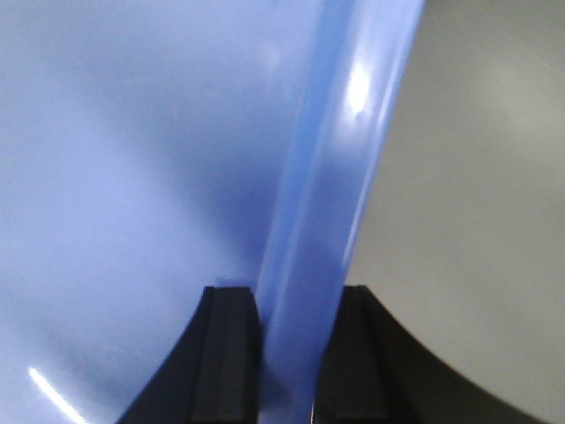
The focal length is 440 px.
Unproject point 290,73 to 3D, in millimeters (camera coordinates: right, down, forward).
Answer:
(3, -36, 127)

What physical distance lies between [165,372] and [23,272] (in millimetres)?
95

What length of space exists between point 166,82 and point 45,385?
0.11 meters

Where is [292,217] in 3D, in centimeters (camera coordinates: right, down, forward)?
(0.3, 0.6, 12.6)

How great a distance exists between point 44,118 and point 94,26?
0.108 feet

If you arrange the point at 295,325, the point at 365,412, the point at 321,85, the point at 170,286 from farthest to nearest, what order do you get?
1. the point at 170,286
2. the point at 321,85
3. the point at 295,325
4. the point at 365,412

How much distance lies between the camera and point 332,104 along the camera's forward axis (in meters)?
0.11

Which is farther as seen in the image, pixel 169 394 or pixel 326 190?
pixel 326 190

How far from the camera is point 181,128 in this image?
0.14 metres

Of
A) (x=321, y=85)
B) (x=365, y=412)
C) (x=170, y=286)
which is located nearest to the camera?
(x=365, y=412)

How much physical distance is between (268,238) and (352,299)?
45 millimetres

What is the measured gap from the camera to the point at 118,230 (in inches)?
5.68

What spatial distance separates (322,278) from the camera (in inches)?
3.83

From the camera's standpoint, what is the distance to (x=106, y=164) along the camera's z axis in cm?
14.2

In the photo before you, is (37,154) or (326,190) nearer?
(326,190)

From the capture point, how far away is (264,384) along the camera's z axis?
9.6 centimetres

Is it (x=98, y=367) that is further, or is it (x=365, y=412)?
(x=98, y=367)

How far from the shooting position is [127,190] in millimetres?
143

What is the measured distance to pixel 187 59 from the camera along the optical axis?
134 mm

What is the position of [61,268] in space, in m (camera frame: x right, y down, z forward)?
(-0.074, 0.024, 0.146)

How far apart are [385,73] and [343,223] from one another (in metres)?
0.04

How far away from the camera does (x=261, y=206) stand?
13.8 cm

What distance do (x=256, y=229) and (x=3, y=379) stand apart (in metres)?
0.10
